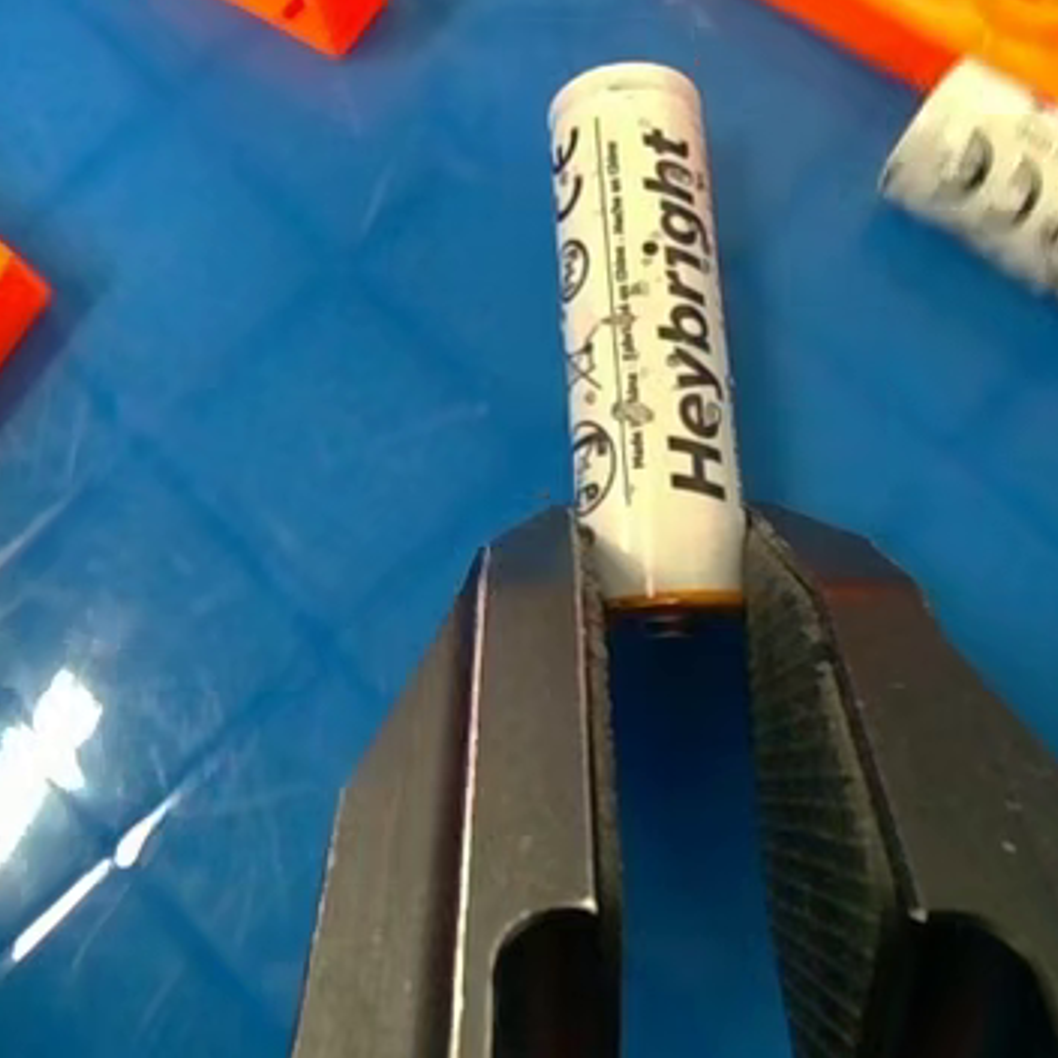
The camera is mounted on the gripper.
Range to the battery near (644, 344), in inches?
4.0 in
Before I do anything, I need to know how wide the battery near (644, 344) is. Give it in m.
0.014 m
